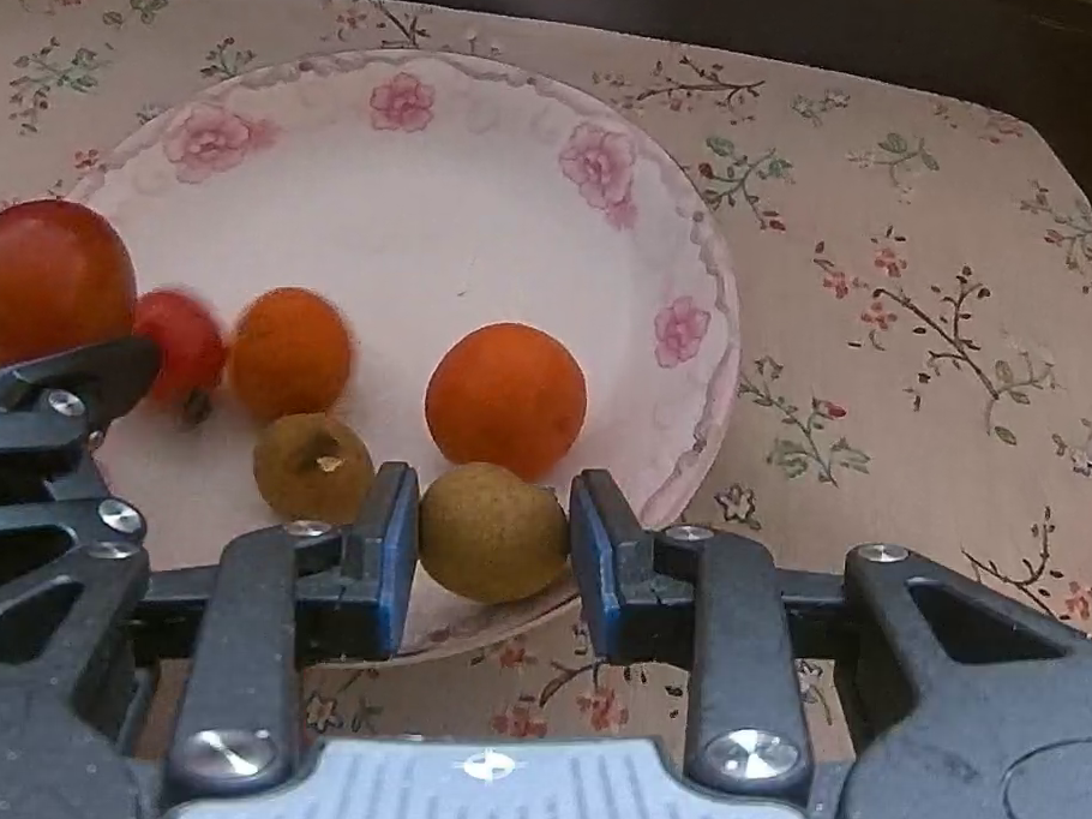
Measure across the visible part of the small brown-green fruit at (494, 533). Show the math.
Real size ~ 2.3 cm
Opposite edges: (494, 466), (494, 605)
Size in pixels = 605 - 466 = 139 px
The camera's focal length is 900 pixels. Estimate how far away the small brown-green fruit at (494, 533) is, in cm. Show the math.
Distance = focal length * real size / size in pixels = 900 * 2.3 / 139 = 14.9 cm
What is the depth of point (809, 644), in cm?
8.8
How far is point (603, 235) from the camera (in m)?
0.24
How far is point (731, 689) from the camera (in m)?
0.07
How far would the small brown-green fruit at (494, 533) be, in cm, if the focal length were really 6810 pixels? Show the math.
Distance = focal length * real size / size in pixels = 6810 * 2.3 / 139 = 112.7 cm
